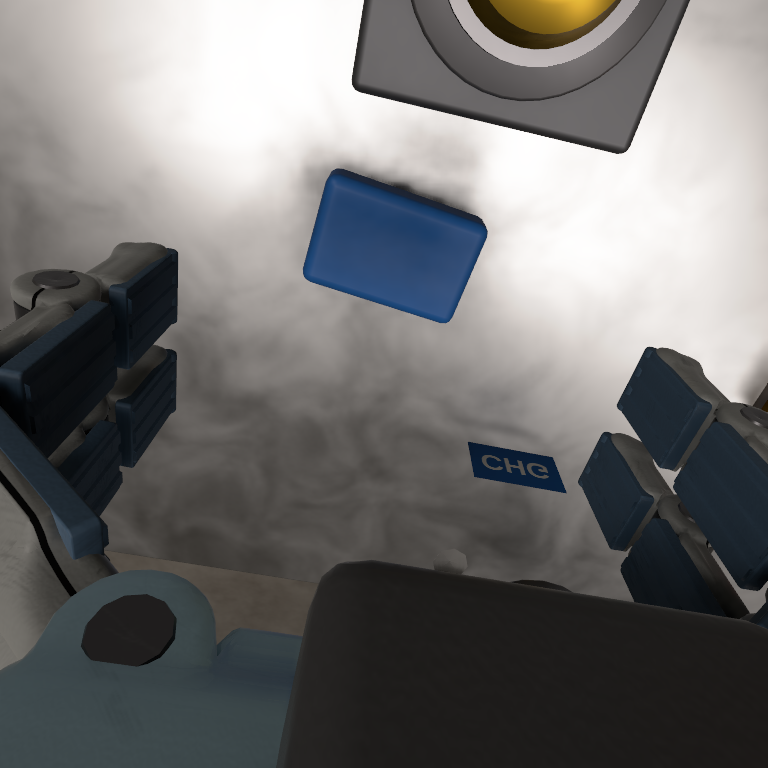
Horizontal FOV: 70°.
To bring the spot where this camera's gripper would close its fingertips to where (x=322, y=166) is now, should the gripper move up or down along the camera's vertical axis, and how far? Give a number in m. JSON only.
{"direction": "up", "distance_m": 0.095}

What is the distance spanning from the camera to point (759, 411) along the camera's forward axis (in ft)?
0.388

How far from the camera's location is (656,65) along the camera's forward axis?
8.40 inches

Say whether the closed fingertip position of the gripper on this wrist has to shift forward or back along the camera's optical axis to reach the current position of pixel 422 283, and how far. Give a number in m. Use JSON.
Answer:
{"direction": "forward", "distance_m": 0.099}

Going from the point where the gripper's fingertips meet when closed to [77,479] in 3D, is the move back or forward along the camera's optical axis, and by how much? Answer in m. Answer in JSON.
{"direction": "back", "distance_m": 0.046}

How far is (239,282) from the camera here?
27.3 centimetres

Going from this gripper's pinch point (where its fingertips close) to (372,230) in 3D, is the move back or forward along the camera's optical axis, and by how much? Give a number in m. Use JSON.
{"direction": "forward", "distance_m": 0.087}

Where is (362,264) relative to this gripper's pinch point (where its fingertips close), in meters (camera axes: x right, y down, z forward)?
(-0.014, -0.052, 0.095)

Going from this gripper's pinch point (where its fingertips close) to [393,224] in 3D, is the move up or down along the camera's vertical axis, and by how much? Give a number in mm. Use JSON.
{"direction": "up", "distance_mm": 67}

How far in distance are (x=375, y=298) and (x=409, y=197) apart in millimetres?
47

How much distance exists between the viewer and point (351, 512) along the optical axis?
351 mm

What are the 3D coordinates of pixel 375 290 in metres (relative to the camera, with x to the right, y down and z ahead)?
(-0.004, -0.043, 0.250)

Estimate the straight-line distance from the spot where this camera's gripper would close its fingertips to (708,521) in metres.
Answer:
0.078

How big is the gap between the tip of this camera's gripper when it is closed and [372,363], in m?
0.146

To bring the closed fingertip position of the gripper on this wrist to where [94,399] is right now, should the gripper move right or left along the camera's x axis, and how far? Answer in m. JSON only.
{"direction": "left", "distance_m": 0.059}

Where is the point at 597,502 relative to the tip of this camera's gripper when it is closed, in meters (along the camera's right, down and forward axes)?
(0.055, 0.035, 0.002)

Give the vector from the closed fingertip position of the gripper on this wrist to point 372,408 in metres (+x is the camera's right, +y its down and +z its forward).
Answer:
(-0.011, 0.016, 0.160)

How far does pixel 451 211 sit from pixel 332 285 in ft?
0.204

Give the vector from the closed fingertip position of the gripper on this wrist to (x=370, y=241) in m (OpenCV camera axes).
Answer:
(-0.010, -0.061, 0.089)

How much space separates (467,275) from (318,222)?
70 mm
